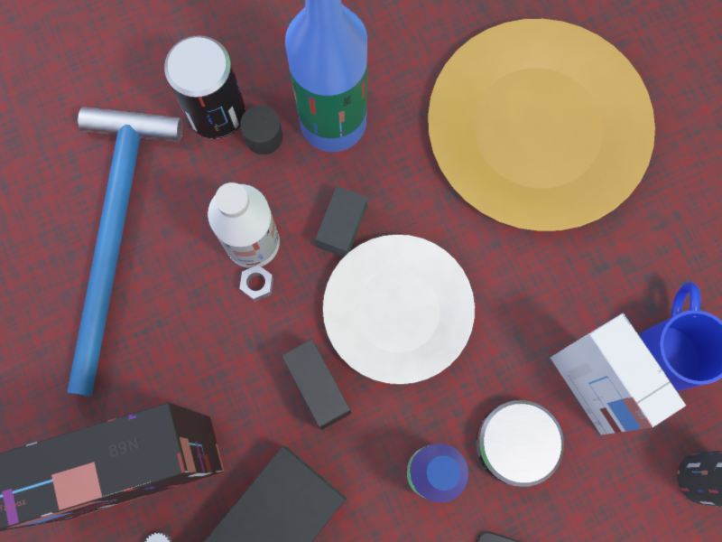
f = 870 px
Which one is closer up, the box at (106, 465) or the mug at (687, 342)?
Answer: It looks like the box is nearer.
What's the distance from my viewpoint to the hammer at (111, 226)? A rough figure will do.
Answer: 0.93 m from the camera.
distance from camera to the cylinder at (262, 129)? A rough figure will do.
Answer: Approximately 0.94 m.
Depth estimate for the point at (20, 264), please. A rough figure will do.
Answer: Its depth is about 0.94 m.
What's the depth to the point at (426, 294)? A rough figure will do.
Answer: Estimated at 0.93 m.
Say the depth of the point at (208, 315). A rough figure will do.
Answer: 0.93 m or so.
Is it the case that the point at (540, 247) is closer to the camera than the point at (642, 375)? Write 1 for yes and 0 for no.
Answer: 0
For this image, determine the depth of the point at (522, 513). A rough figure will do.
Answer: Maybe 0.88 m.
